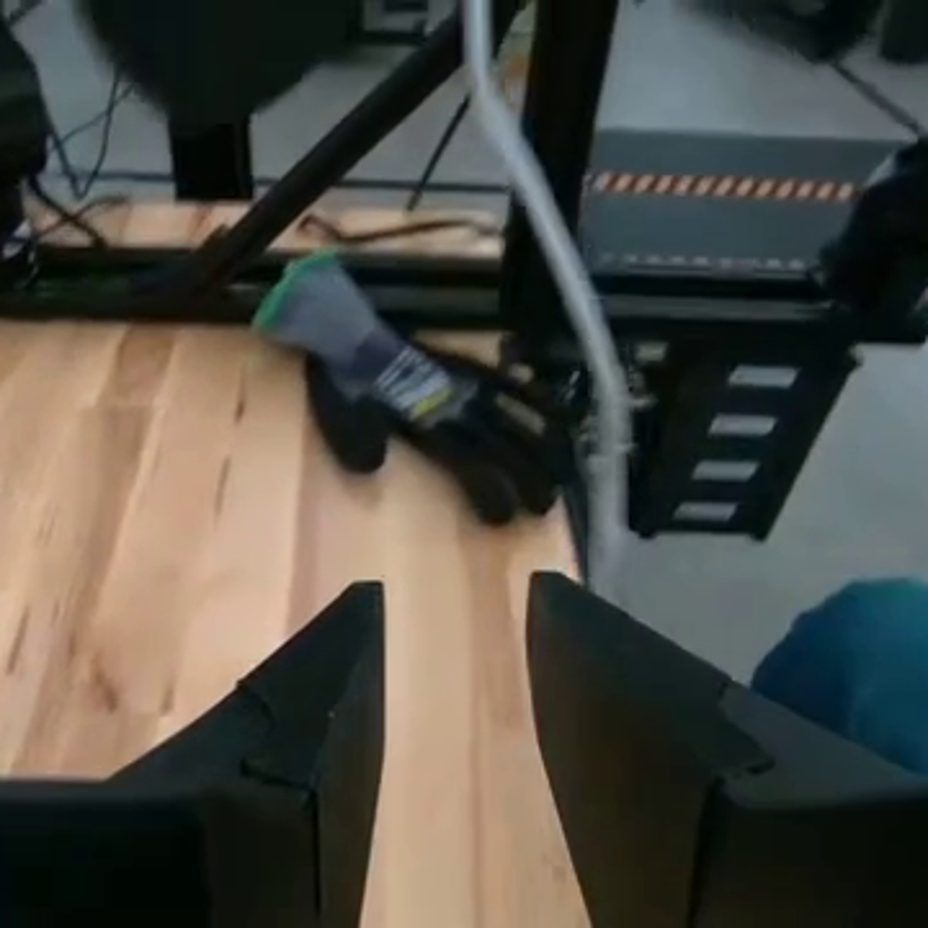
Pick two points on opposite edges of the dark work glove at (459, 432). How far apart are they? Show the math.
Physical size ≈ 16.8 cm
Edge pixels: (304, 373), (569, 475)
Size in pixels = √((569 − 304)² + (475 − 373)²) = 284 px
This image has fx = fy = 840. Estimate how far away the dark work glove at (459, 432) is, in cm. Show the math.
Distance = focal length × physical size ÷ size in pixels = 840 × 16.8 ÷ 284 = 49.7 cm
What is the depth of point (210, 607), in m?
0.38
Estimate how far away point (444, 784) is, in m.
0.33
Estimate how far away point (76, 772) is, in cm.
32.2
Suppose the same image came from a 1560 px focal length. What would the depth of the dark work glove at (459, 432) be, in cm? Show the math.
Distance = focal length × physical size ÷ size in pixels = 1560 × 16.8 ÷ 284 = 92.3 cm
